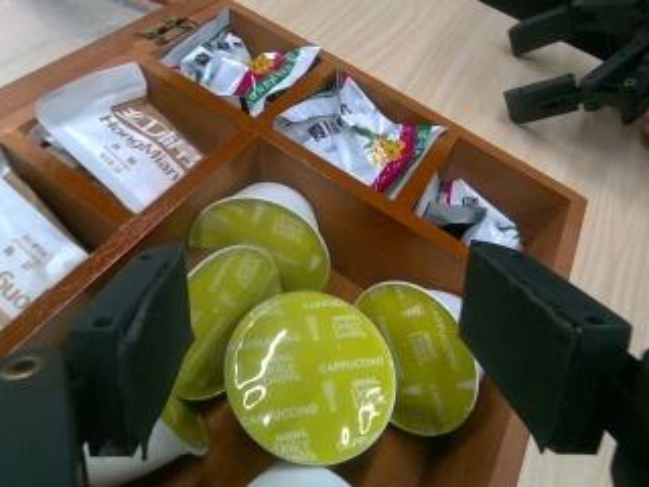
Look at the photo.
In this photo, of the round green-lidded coffee cup at (307, 374) and the point at (607, 252), the more distant one is the point at (607, 252).
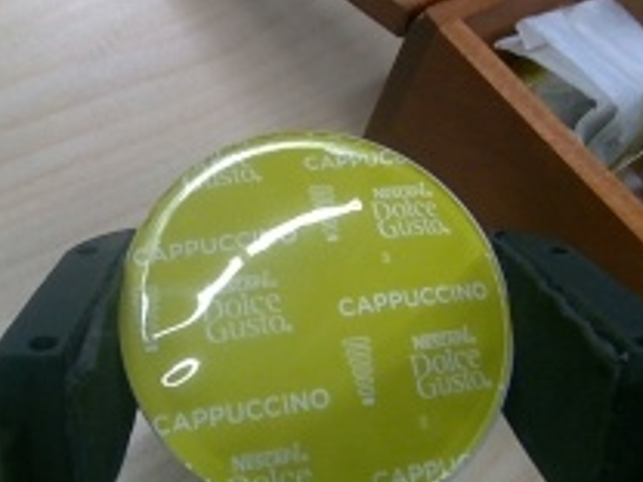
In this photo, of the wooden box at (508, 159) and the point at (387, 248), the more distant one is the wooden box at (508, 159).
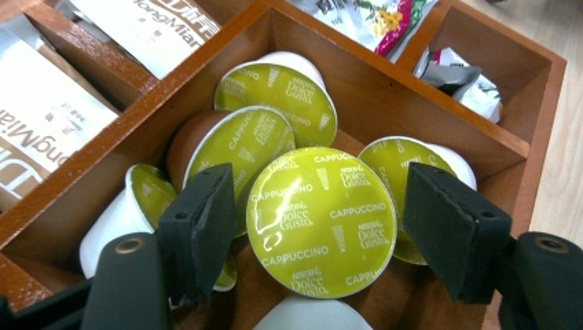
In this photo, of the point at (179, 239) and the point at (245, 138), the more distant one is the point at (245, 138).
